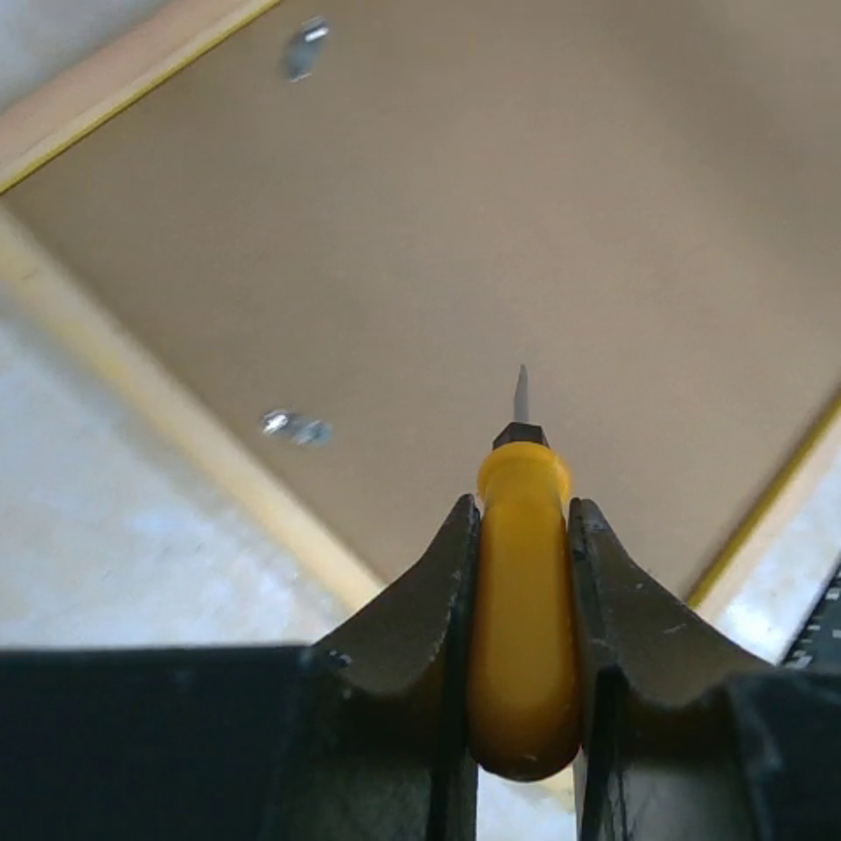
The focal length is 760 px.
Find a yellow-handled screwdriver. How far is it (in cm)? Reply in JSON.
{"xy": [521, 666], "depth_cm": 9.6}
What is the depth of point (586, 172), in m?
0.33
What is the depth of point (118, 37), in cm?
23.2
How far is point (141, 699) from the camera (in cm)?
3.3
